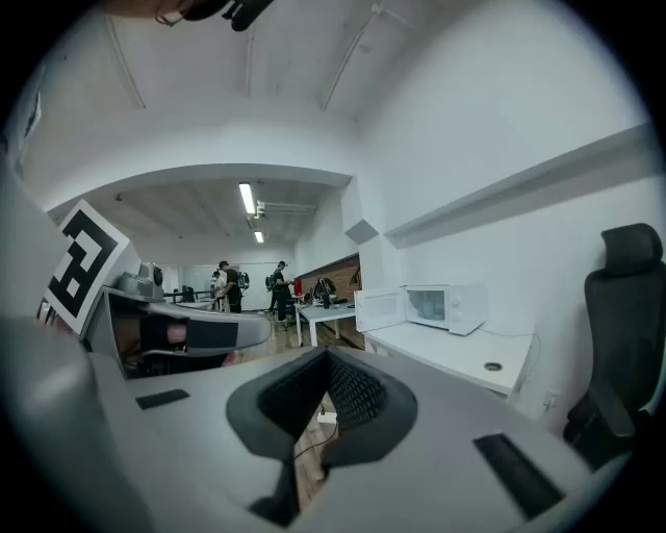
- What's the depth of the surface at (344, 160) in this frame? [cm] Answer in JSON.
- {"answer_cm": 151.6}
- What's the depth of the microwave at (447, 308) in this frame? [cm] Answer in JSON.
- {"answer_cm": 71.6}
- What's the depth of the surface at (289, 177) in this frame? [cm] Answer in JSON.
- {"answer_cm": 147.0}
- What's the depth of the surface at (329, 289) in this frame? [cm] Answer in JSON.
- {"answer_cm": 225.6}
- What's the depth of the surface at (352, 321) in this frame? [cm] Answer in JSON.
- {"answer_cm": 235.9}
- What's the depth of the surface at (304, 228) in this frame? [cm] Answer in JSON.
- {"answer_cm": 465.0}
